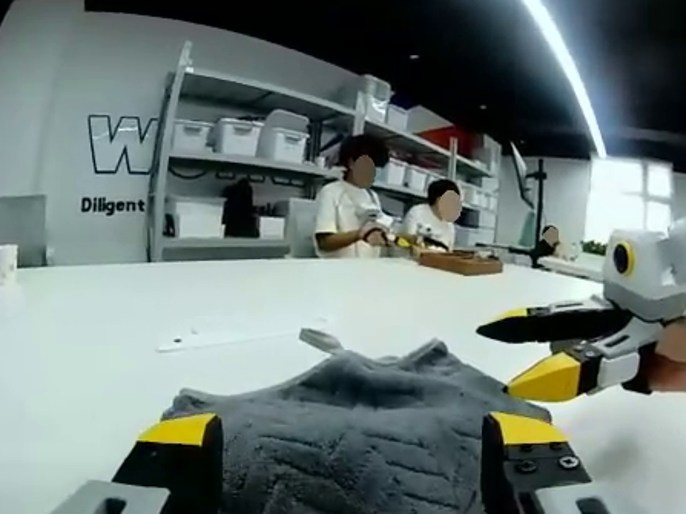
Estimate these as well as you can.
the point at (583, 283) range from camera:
1.30 m
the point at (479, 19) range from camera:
2.06 m
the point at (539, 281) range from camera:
1.20 m
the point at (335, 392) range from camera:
0.21 m
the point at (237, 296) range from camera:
0.60 m
